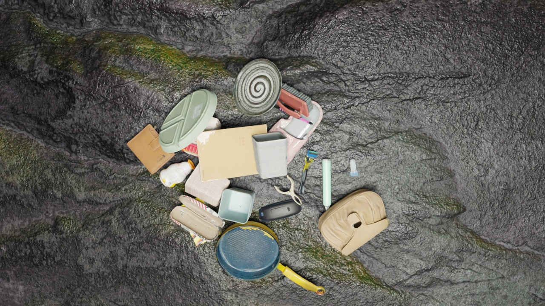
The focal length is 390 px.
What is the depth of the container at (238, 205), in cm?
119.0
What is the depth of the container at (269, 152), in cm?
113.4
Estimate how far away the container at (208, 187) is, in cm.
120.0
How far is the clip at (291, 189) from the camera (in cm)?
120.7
